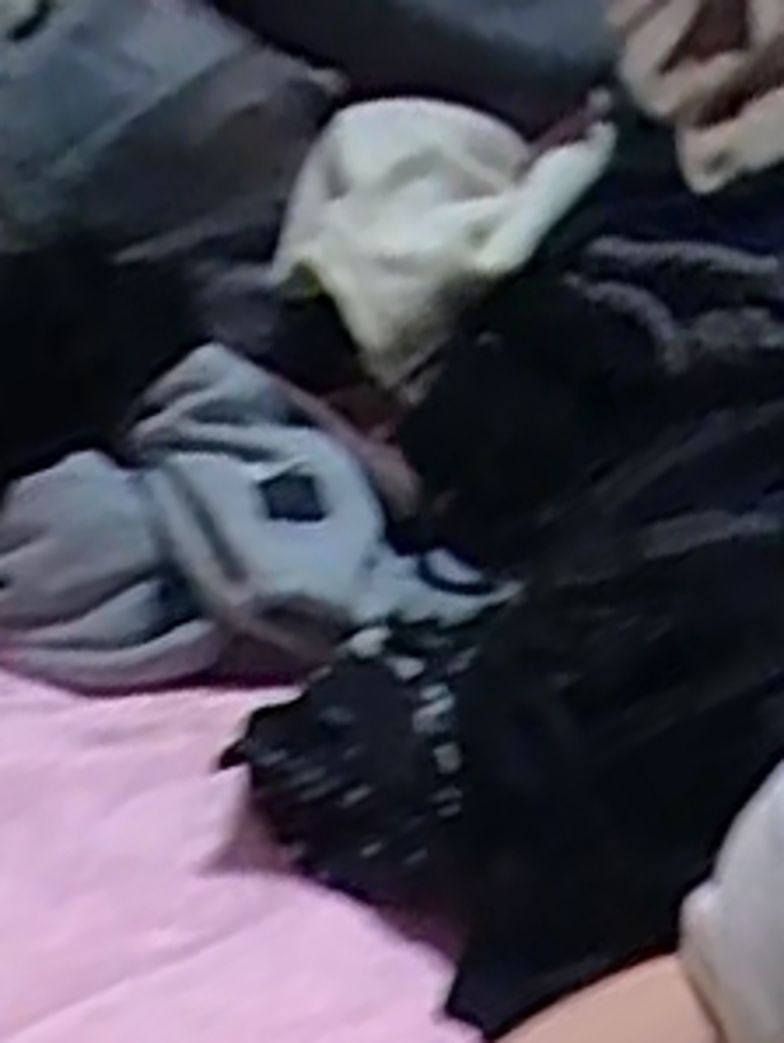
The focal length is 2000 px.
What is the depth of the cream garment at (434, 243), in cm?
120.1
